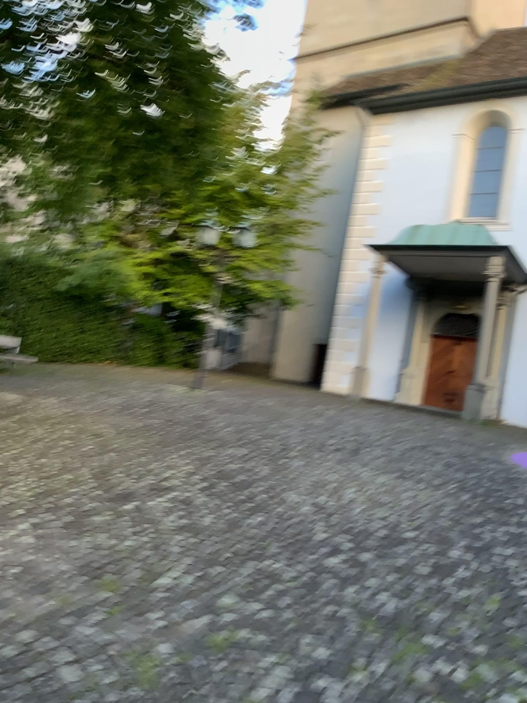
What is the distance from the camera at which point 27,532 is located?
356cm

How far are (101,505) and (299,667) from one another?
2.26m

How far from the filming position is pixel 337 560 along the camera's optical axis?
360 cm

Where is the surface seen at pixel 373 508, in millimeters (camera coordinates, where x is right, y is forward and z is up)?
(932, 4902, -1381)

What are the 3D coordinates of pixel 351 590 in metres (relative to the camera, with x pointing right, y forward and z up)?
(0.48, 3.16, -1.34)

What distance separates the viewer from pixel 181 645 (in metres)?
2.44

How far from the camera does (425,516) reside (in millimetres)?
4789

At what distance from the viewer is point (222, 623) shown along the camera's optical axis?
2660 millimetres

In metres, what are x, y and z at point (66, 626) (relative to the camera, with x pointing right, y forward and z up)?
(-0.84, 2.50, -1.21)

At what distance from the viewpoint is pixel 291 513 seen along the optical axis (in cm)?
453

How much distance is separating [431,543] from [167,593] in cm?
205

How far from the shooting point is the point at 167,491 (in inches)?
187

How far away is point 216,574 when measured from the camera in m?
3.21

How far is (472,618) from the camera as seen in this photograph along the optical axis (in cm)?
297
